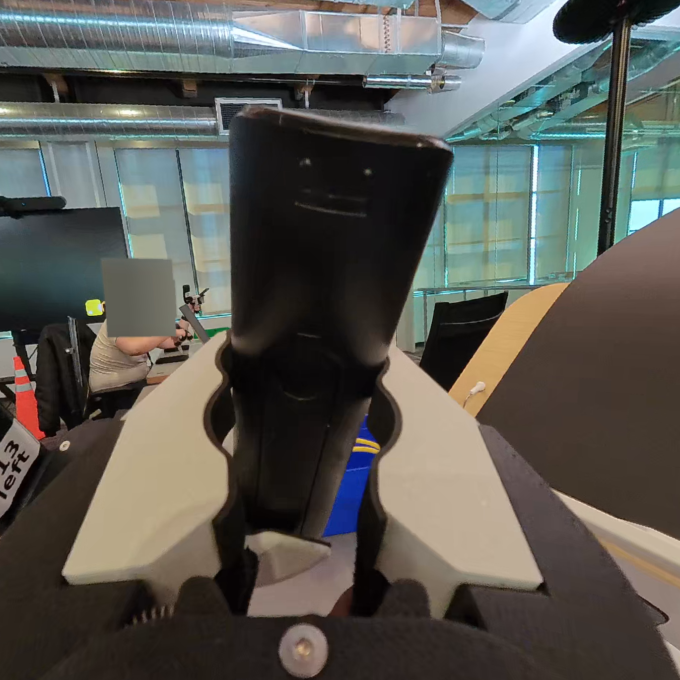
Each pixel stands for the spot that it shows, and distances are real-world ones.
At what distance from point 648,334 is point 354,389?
0.355m

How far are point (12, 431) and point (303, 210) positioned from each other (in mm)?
173

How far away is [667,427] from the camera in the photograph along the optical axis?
301mm

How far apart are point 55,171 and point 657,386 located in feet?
17.874

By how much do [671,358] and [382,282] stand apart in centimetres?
34.3

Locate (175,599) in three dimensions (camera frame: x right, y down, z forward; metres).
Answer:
(-0.027, 0.043, 0.059)

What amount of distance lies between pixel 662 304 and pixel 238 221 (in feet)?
1.348

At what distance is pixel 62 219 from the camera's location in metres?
3.241

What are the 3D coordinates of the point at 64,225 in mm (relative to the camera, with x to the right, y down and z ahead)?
(-2344, -955, 3244)

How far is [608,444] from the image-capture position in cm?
31.5

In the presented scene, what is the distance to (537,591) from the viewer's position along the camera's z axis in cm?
6.0

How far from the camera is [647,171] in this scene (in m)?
5.559

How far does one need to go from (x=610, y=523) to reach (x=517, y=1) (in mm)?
3770

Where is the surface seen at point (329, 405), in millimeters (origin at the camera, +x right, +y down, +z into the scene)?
(-4, 19, 109)

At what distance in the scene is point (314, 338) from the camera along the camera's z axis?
99mm

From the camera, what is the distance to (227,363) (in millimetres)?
114

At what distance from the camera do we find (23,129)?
12.115 feet

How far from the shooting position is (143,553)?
0.058 meters
